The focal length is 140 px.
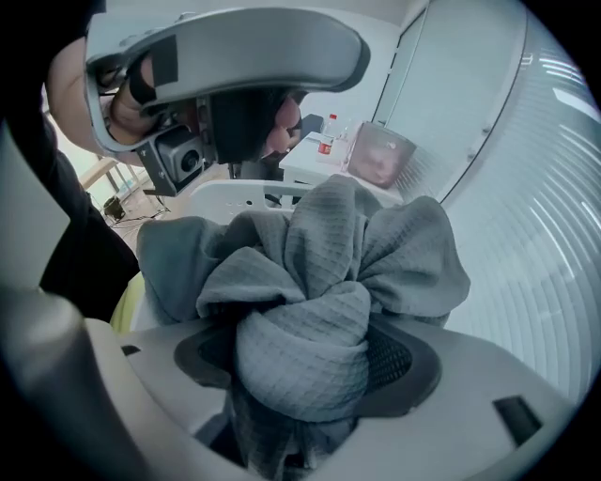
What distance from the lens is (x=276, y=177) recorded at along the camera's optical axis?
3.440 feet

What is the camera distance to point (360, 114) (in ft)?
4.86

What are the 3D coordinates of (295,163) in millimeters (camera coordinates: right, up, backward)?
(-32, 321, -556)

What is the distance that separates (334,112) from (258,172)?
63.63 inches

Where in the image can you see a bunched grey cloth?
(320, 282)

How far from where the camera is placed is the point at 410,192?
1.753 ft

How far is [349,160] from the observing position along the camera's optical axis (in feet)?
1.86

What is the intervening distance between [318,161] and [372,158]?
239mm

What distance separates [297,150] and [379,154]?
1.267 ft

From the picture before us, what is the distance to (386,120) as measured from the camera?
93.6 cm

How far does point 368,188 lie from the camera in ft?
1.84

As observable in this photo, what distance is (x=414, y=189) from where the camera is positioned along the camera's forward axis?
1.674 ft

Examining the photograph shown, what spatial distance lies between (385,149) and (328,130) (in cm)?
27.4

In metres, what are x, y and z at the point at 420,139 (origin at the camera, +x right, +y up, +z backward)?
(0.571, 0.490, -0.484)

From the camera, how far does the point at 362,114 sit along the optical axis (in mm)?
1469
